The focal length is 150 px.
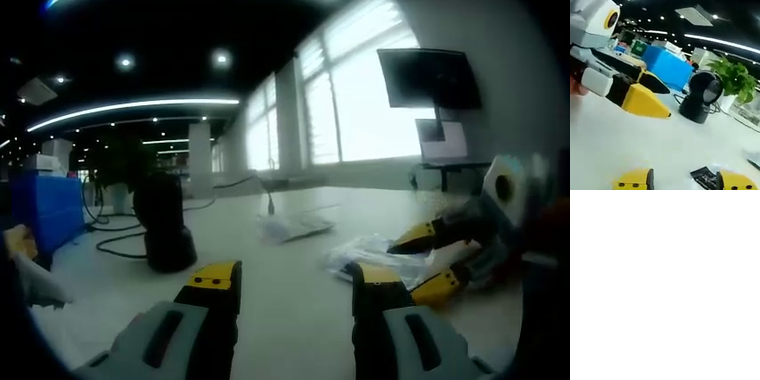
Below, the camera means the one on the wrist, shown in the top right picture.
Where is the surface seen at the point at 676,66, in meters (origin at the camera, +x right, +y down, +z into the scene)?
(0.051, -0.135, 0.689)

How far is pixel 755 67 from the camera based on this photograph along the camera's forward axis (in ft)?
14.896

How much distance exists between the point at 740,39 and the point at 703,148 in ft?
14.856

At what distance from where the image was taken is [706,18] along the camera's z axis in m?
3.608

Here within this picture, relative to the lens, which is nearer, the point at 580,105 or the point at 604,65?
the point at 604,65

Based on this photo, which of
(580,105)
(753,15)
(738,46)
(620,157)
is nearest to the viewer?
(620,157)

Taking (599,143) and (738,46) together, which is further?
(738,46)

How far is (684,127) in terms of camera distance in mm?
312

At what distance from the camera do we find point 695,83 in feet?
1.230

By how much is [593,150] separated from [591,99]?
132 millimetres

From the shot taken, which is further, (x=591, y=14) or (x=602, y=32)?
(x=602, y=32)

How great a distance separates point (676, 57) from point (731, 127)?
39.1cm

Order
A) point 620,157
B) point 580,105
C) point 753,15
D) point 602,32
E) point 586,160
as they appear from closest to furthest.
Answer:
point 586,160 < point 620,157 < point 602,32 < point 580,105 < point 753,15

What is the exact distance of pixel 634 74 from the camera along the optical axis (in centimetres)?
22.0

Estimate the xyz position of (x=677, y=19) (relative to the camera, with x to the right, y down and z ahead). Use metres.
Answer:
(0.363, -2.765, 4.929)

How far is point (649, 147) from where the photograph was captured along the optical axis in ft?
0.618

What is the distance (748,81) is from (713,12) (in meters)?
3.493

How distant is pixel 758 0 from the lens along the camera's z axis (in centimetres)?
197.8

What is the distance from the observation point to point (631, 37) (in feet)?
19.297

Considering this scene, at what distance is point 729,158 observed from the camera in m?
0.240

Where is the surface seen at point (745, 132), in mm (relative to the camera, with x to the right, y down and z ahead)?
(320, 153, 521)

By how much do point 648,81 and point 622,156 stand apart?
12.0 centimetres

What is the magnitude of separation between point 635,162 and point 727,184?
10.3 centimetres
